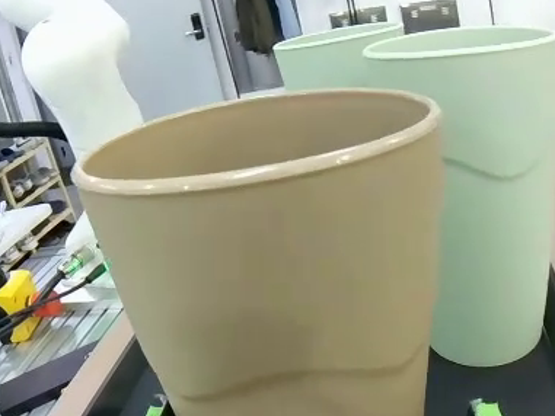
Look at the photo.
Input: What depth does the camera see pixel (424,131) at? [metres]
Output: 0.087 meters
Input: Identify the one closer to the camera: pixel (270,344) or pixel (222,118).
Output: Pixel (270,344)
Input: Let me know the depth of pixel (207,45). [metres]
Output: 4.005 meters
Input: how far away is pixel (193,399) from the camera in this shot
[metres]
Output: 0.100 meters
